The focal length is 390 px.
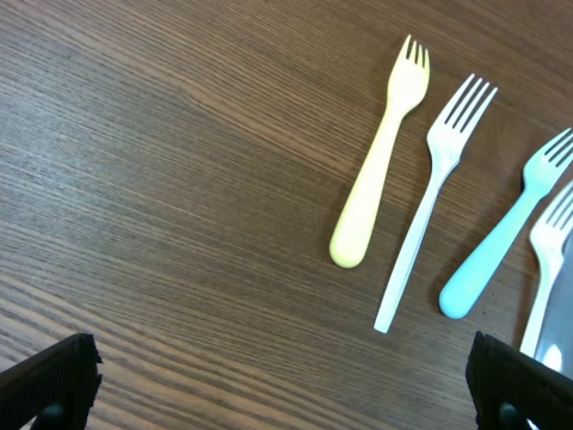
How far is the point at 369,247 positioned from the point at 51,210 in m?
0.175

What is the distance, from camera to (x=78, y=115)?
20.4cm

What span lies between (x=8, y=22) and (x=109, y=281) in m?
0.147

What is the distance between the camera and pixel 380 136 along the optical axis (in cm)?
24.2

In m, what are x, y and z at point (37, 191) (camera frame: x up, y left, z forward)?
(0.012, 0.126, 0.194)

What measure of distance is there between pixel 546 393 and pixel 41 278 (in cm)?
20.6

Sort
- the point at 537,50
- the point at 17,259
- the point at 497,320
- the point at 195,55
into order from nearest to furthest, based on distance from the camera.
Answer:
1. the point at 17,259
2. the point at 195,55
3. the point at 497,320
4. the point at 537,50

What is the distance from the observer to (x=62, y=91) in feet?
0.668

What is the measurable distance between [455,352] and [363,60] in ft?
0.637

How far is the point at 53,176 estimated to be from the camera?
197 mm

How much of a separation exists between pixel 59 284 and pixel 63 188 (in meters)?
0.049

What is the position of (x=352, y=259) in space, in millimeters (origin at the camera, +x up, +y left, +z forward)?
(-26, -38, 224)

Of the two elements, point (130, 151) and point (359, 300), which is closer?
point (130, 151)

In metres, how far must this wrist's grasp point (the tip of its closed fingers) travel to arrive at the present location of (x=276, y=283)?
0.123

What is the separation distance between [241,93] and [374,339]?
0.539ft

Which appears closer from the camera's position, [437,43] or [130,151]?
[130,151]

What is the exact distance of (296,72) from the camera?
239 mm

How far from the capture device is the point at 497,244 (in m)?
0.250

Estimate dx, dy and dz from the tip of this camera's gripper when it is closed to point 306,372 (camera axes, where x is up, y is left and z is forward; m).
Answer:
(-0.053, -0.012, 0.120)

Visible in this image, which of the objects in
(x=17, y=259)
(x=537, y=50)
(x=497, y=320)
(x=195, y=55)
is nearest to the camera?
(x=17, y=259)

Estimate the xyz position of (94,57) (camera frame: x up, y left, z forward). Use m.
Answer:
(0.086, 0.105, 0.210)

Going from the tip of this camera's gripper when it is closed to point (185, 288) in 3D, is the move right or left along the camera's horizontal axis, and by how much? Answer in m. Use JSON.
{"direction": "left", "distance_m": 0.052}

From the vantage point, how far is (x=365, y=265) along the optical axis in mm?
232

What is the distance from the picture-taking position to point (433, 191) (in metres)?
0.248

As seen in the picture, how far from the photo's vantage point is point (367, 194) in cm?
23.2

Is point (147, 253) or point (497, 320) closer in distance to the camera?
point (147, 253)

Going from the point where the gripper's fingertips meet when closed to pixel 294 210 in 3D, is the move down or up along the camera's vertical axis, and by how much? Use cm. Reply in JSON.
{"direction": "up", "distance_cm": 3.6}
